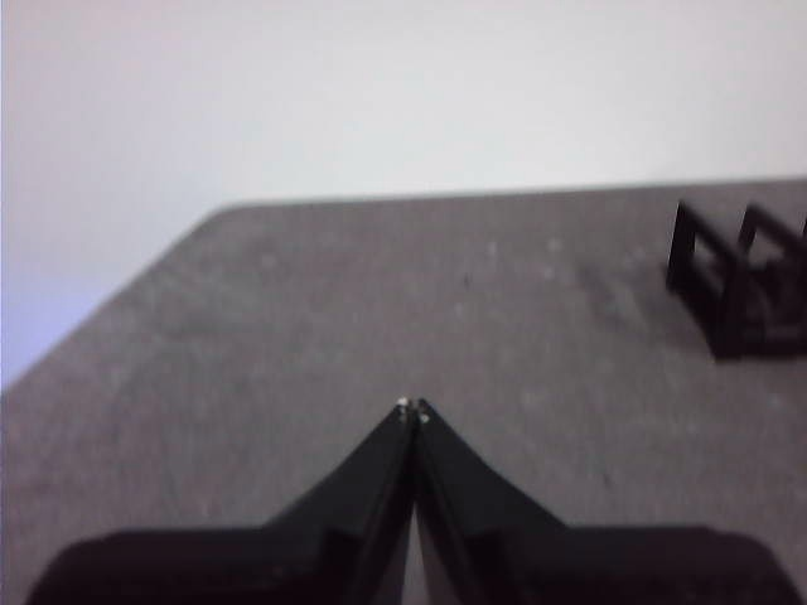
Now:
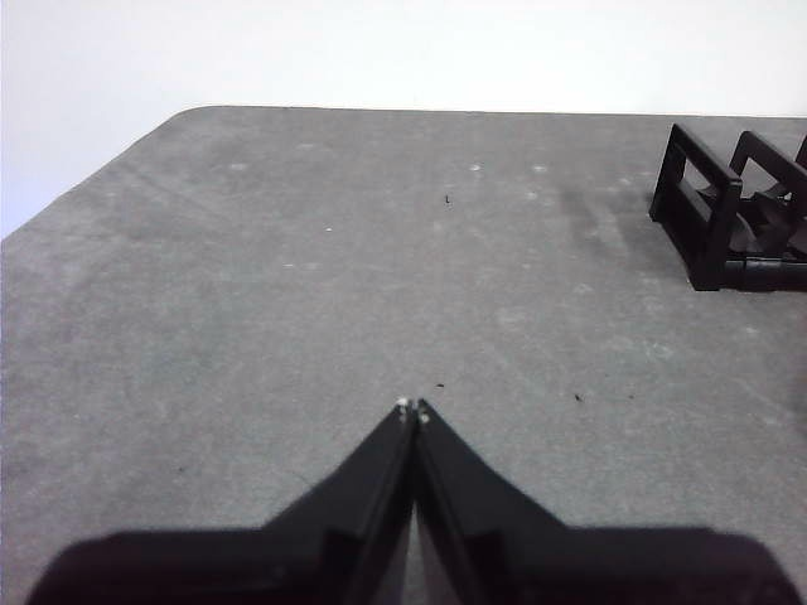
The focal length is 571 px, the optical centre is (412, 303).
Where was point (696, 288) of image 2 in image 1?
[717, 358]
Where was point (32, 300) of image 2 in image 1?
[81, 404]
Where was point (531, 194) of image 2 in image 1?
[548, 272]
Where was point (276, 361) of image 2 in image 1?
[310, 453]
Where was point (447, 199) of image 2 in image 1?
[466, 281]
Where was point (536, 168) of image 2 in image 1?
[551, 245]
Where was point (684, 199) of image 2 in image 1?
[697, 272]
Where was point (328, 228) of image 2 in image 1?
[354, 317]
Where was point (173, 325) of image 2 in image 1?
[212, 422]
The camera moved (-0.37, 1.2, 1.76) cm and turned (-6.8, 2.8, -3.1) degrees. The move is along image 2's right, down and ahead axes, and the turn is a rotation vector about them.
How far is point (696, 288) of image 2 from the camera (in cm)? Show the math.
Same point in image 1: (717, 358)
Lens distortion: small
Corrected for the turn = (717, 358) rotated by (6.8, -2.8, 3.1) degrees = (679, 305)
Shift in x = 679 - 696 = -17 px
Pixels from centre = 679 - 412 = 267 px
Depth = (focal length * move right - pixels from centre * move ahead) / shift = (571 * (-0.37) - 267 * 1.76) / (-17) = (-211.27 - 469.92) / (-17) = -681.19 / (-17) = 40.1 cm
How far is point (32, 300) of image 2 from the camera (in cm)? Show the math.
Same point in image 1: (81, 404)
Lens distortion: small
Corrected for the turn = (81, 404) rotated by (6.8, -2.8, 3.1) degrees = (44, 318)
Shift in y = 318 - 300 = 18 px
Pixels from centre = 318 - 303 = 15 px
Depth = (focal length * move down - pixels from centre * move ahead) / shift = (571 * 1.2 - 15 * 1.76) / 18 = (685.2 - 26.4) / 18 = 658.8 / 18 = 36.6 cm
